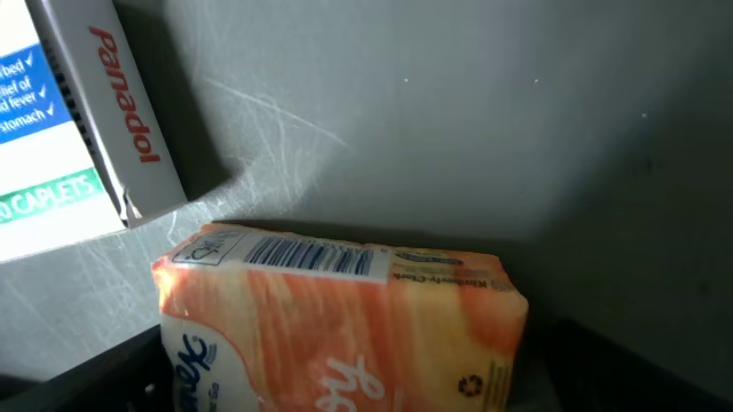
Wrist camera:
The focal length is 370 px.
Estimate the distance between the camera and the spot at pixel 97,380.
About 0.066 meters.
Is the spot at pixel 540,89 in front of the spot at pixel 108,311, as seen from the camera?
Yes.
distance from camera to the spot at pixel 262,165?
About 0.089 meters.
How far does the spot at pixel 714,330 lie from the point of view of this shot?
About 0.089 meters.
